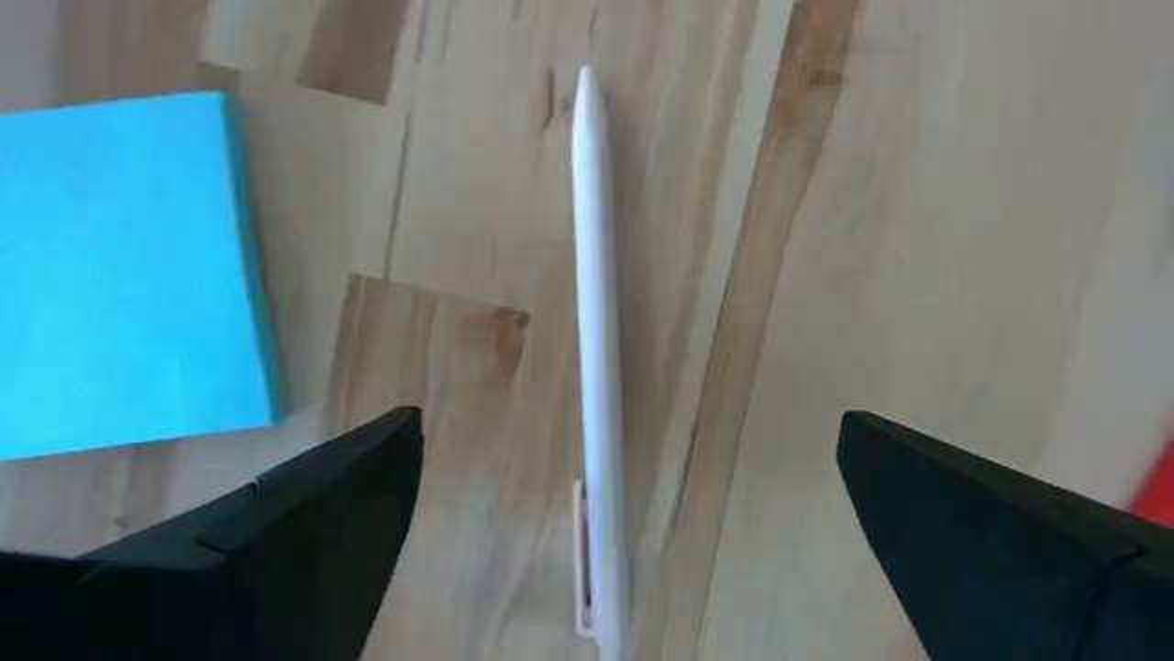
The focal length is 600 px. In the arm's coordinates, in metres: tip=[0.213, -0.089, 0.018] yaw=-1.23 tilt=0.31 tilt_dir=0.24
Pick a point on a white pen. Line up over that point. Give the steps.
White pen: at (597, 349)
Spot straight below the gripper: (630, 411)
Error right in the image ≈ -0.008 m
Error up in the image ≈ 0.014 m
Image right, in the arm's axes = (cos(yaw), sin(yaw)) = (cos(-1.23), sin(-1.23)) = (0.334, -0.942)
Image up, in the arm's axes = (-sin(yaw), cos(yaw)) = (0.942, 0.334)
Move = error right × image right + error up × image up = -0.008 × (0.334, -0.942) + 0.014 × (0.942, 0.334) = (0.011, 0.012) m
Goal = tip + move = (0.213, -0.089) + (0.011, 0.012) = (0.224, -0.077) m
Length of the move = √(0.011² + 0.012²) = 0.016 m
Lined up before moving (within 0.02 m)? 0.016 < 0.02, so yes
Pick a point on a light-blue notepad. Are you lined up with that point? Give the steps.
Light-blue notepad: at (125, 276)
Spot straight below the gripper: (630, 411)
Error right in the image ≈ -0.111 m
Error up in the image ≈ 0.032 m
Image right, in the arm's axes = (cos(yaw), sin(yaw)) = (cos(-1.23), sin(-1.23)) = (0.334, -0.942)
Image up, in the arm's axes = (-sin(yaw), cos(yaw)) = (0.942, 0.334)
Move = error right × image right + error up × image up = -0.111 × (0.334, -0.942) + 0.032 × (0.942, 0.334) = (-0.007, 0.115) m
Goal = tip + move = (0.213, -0.089) + (-0.007, 0.115) = (0.206, 0.026) m
Length of the move = √((-0.007)² + 0.115²) = 0.115 m
Lined up (within 0.02 m)? 0.115 ≥ 0.02, so no
